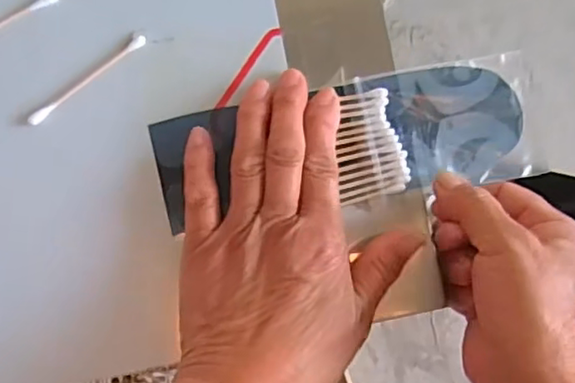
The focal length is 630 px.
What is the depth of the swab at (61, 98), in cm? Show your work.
Edges: (29, 124), (144, 35)
Physical size ≈ 7.5 cm
Size in the image = √((144 - 29)² + (124 - 35)²) = 145 px
Distance = focal length · physical size / size in the image = 630 · 7.5 / 145 = 32.6 cm
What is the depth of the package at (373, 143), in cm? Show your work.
Edges: (161, 189), (527, 116)
Physical size ≈ 19.6 cm
Size in the image = √((527 - 161)² + (189 - 116)²) = 373 px
Distance = focal length · physical size / size in the image = 630 · 19.6 / 373 = 33.1 cm
